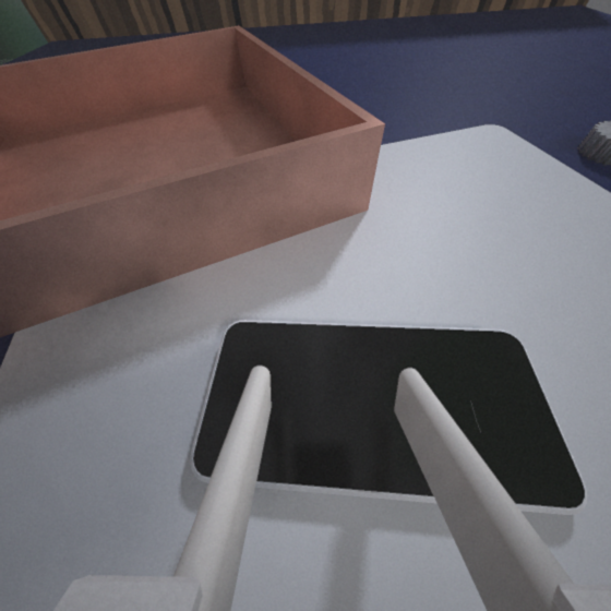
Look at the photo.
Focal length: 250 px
**Can you tell me whether the spot at (302, 55) or the bin at (155, 133) is closer to the camera? Answer in a sentence.**
Of the two, the spot at (302, 55) and the bin at (155, 133), the one nearest the camera is the bin at (155, 133).

**Range to the phone at (359, 424)? Use m. Answer in a sentence.**
Looking through the camera, the phone at (359, 424) is about 0.101 m away.

**Need the farther of the spot at (600, 28) and the spot at (530, 285) from the camera. Answer in a sentence.**
Of the spot at (600, 28) and the spot at (530, 285), the one sitting further away is the spot at (600, 28).

**Depth reading at the spot at (54, 143)? Use m. Answer in a sentence.**
From the look of it, the spot at (54, 143) is 0.266 m from the camera.

**Which of the spot at (447, 36) and the spot at (215, 225) is at the greater distance from the camera? Answer in a sentence.**
Given the spot at (447, 36) and the spot at (215, 225), the farther one from the lens is the spot at (447, 36).

**Find the distance between the spot at (235, 68) and the camera. Use m. Answer in a sentence.**
The distance from the camera to the spot at (235, 68) is 0.312 m.

